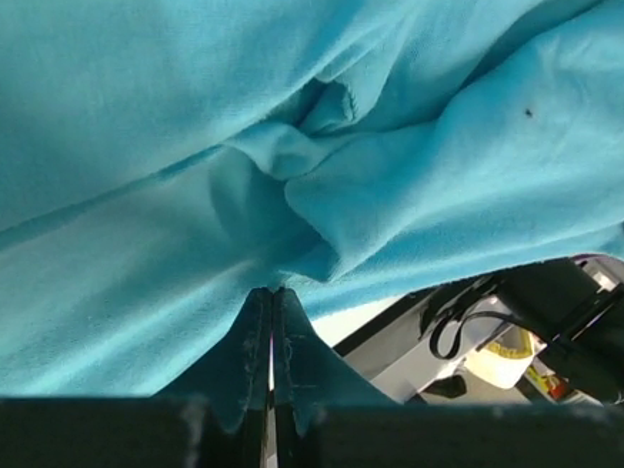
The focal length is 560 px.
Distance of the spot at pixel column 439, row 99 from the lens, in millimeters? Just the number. 159
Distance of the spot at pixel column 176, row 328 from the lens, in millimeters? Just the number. 158
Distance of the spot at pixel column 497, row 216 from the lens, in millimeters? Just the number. 176
